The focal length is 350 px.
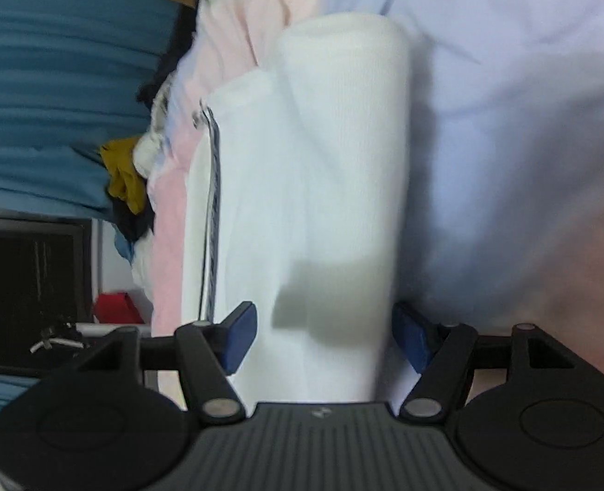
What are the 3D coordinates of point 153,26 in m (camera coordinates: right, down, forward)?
(-0.683, -0.964, 1.224)

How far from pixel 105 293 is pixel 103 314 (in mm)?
117

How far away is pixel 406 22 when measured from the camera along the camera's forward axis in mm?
144

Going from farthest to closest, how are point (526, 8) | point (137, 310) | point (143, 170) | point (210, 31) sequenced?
point (137, 310) > point (143, 170) > point (210, 31) > point (526, 8)

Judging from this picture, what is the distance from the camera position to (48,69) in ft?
3.50

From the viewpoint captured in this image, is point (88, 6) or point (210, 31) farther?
point (88, 6)

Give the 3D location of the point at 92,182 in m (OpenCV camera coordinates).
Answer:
(-0.888, -0.254, 1.255)

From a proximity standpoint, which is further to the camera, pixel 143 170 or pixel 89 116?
pixel 89 116

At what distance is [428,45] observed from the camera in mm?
134

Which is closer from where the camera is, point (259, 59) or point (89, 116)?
point (259, 59)

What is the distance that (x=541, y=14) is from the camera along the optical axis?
0.286 ft

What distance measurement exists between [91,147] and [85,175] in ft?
0.42

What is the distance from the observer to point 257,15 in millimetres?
265

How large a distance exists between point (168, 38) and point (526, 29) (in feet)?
5.26

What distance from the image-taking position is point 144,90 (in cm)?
107.5

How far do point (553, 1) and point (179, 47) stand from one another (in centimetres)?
145.3

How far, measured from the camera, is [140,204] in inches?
41.46

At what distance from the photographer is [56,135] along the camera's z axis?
1.17 meters

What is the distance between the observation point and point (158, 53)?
4.177 feet

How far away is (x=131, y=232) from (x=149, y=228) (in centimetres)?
14.0

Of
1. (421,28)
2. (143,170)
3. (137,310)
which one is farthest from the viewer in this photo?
(137,310)

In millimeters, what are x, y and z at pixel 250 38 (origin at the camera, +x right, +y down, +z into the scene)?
(-50, -187, 275)

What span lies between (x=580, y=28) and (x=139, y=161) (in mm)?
1080
